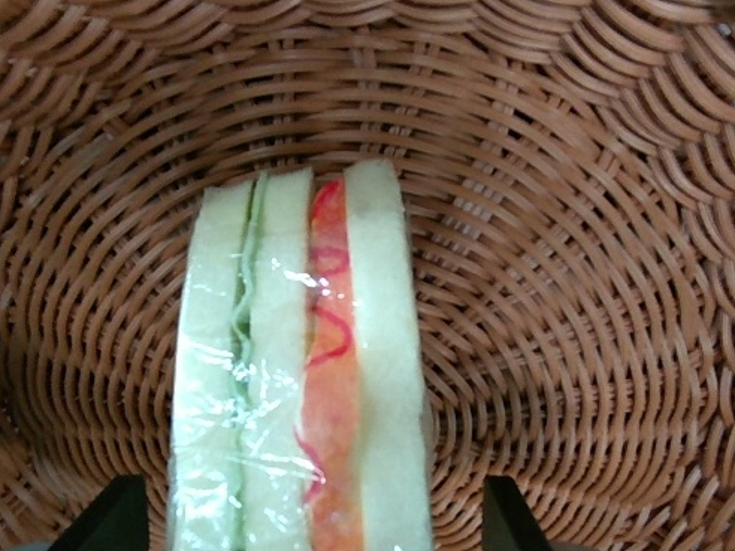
Quick one: depth of the sandwich at (305, 429)? Use a full sentence. Answer: Along the camera's viewing axis, the sandwich at (305, 429) is 10.6 centimetres out.
Quick one: depth of the spot at (472, 290)? Use a full sentence. Answer: Along the camera's viewing axis, the spot at (472, 290) is 16.1 centimetres out.
Quick one: depth of the spot at (135, 185)? Use a full sentence. Answer: Along the camera's viewing axis, the spot at (135, 185) is 15.2 centimetres out.
